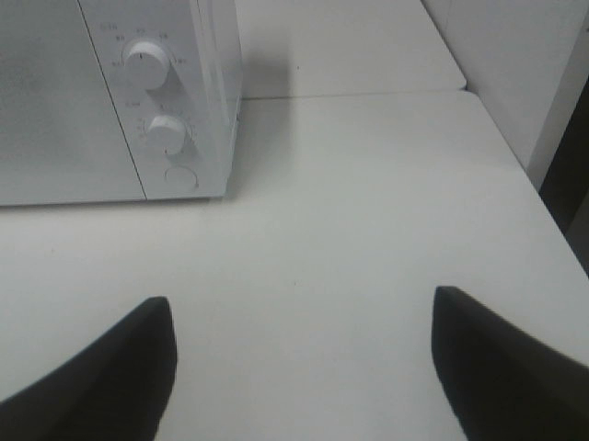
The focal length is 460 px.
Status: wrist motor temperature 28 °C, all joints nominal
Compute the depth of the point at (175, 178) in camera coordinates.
20.2 in
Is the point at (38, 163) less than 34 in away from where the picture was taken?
yes
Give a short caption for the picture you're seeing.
Gripper facing a white surface and knobbed panel
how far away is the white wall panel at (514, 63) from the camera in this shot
22.9 in
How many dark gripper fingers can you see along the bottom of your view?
Two
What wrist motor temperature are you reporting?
28 °C
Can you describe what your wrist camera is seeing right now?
I'm looking at a plain, pale surface with a light grey panel standing at the upper left that has round white knobs on it. Two dark gripper fingers show at the bottom corners. The rest of the surface in front of me looks clear.
